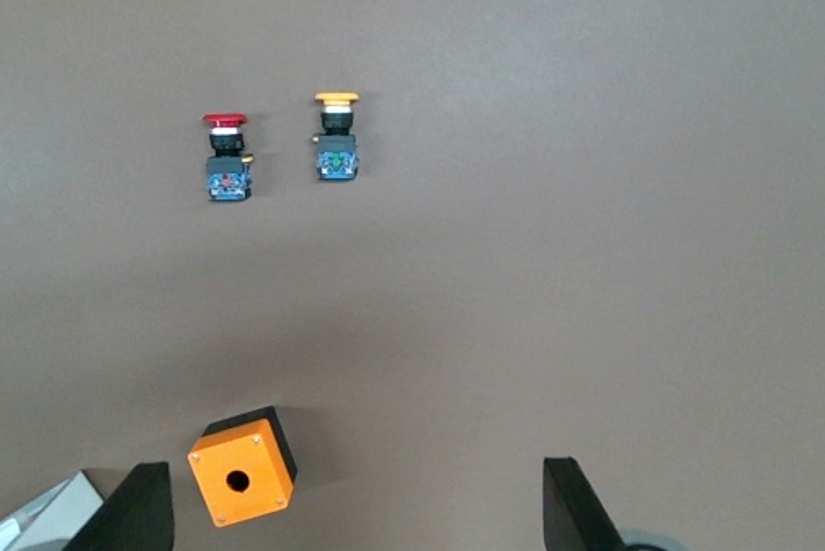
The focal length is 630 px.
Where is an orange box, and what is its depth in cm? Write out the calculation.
Location: (244, 463)
Edges: (227, 421), (259, 517)
Size in pixels = sqrt((259 - 227)^2 + (517 - 421)^2) = 101 px
Actual size ≈ 9.5 cm
Depth = focal length * actual size / size in pixels = 630 * 9.5 / 101 = 59.3 cm
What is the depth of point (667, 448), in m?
0.64
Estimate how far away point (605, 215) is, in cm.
59.8
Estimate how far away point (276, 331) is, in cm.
61.7
